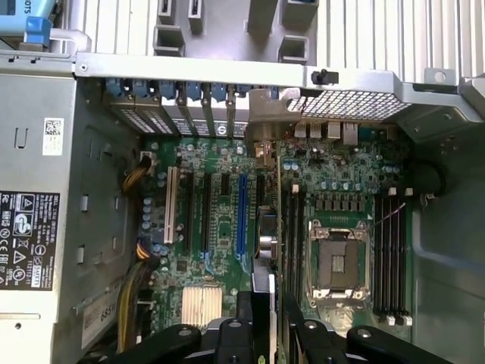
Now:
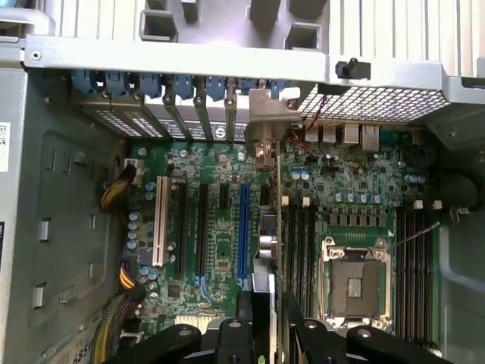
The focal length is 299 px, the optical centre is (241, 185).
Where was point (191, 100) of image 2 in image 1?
[199, 101]
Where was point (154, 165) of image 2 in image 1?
[165, 158]
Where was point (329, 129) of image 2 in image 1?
[315, 126]
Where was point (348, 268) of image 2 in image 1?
[332, 246]
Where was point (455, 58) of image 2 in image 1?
[428, 64]
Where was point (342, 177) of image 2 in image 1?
[327, 168]
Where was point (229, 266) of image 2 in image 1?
[230, 244]
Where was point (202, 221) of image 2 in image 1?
[206, 205]
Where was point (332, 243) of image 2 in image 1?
[318, 225]
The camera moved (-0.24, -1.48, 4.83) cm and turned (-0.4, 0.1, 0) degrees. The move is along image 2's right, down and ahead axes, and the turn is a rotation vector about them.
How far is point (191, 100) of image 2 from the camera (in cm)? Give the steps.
Same point in image 1: (199, 101)
Lens distortion: small
Corrected for the turn = (199, 101) rotated by (0.4, -0.1, 0) degrees = (198, 99)
Disparity in x = 198 - 191 = 7 px, too small to triangulate
Depth ≈ 19.8 cm
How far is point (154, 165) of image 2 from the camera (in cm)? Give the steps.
Same point in image 1: (165, 158)
Lens distortion: small
Corrected for the turn = (165, 158) rotated by (0.4, -0.1, 0) degrees = (164, 156)
Disparity in x = 164 - 154 = 10 px
Pixels from centre = 164 - 241 = -77 px
Depth = (focal length * move right - pixels from centre * move ahead) / disparity = (299 * (-0.24) - (-77) * 4.83) / 10 = (-71.76 - (-371.91)) / 10 = 300.15 / 10 = 30.0 cm
